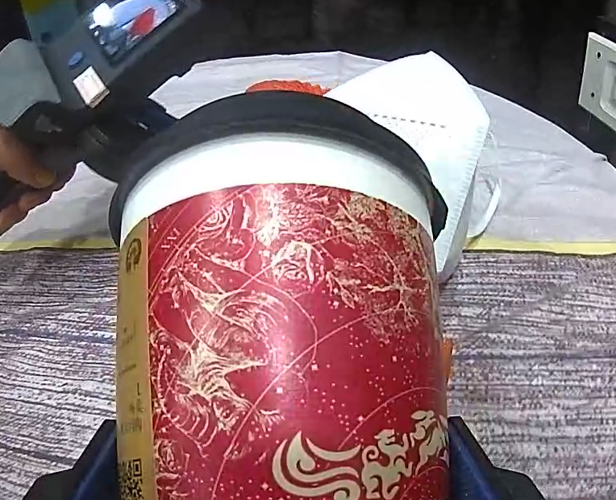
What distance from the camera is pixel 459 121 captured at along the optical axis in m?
0.203

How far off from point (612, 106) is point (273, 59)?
580 mm

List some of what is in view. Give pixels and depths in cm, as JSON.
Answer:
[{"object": "tall red paper cup", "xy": [290, 420], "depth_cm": 8.3}]

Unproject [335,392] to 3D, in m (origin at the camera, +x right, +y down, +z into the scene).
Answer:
(0.005, 0.026, 0.087)

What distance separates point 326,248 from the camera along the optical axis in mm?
98

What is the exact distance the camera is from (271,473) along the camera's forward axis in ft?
0.261

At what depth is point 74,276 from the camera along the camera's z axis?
30.6 cm

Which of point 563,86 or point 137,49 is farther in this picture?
point 563,86

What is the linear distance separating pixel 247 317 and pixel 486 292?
0.676 ft

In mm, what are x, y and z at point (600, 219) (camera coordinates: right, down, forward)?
(206, -26, 307)

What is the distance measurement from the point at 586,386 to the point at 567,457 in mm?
42

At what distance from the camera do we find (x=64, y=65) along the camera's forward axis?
21.7 centimetres

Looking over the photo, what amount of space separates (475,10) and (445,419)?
5.479 ft

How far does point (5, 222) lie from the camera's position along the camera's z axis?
0.251 metres

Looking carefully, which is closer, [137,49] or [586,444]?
[586,444]

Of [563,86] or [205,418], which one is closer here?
[205,418]

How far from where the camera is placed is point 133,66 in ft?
0.685

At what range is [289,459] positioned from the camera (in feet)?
0.264
